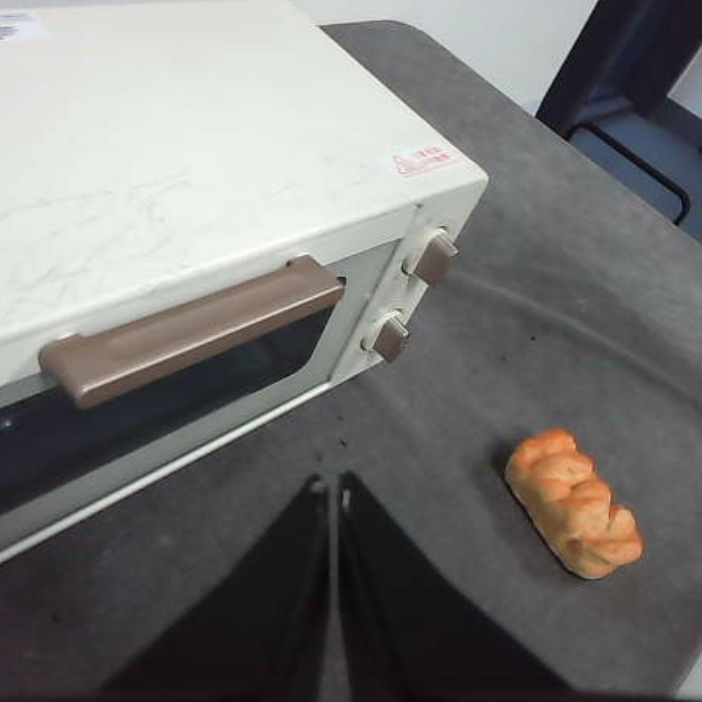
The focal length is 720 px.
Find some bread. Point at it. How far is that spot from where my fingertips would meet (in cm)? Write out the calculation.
Where the fingertips would meet: pixel (340, 495), depth ≈ 12.3 cm
Bread: pixel (573, 500), depth ≈ 49.7 cm
Forward = object depth - fingertip depth = 49.7 - 12.3 = 37.4 cm
Right of the fingertips ≈ 16.4 cm
Down from the fingertips ≈ 9.3 cm
Distance = sqrt(forward^2 + right^2 + down^2) = sqrt(37.4^2 + 16.4^2 + 9.3^2) = 41.9 cm
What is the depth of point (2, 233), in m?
0.272
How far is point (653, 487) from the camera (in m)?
0.591
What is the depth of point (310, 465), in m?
0.498
